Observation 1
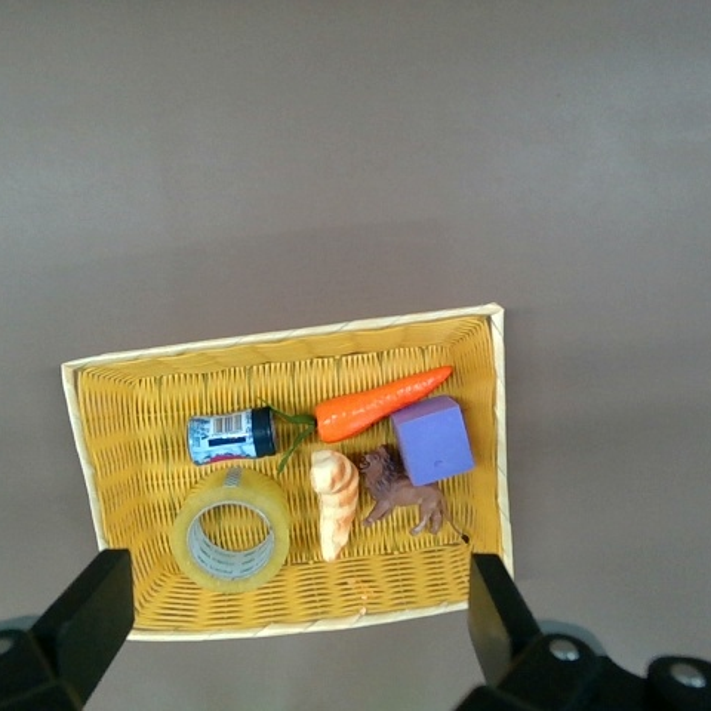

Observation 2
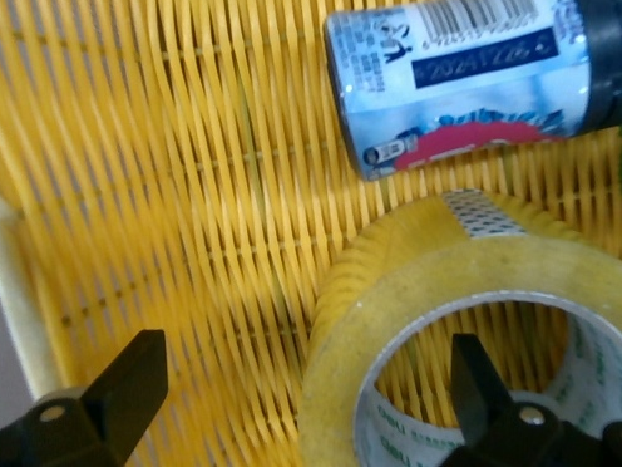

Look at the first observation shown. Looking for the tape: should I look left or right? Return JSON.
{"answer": "left"}
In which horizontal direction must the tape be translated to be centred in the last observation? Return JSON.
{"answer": "left"}
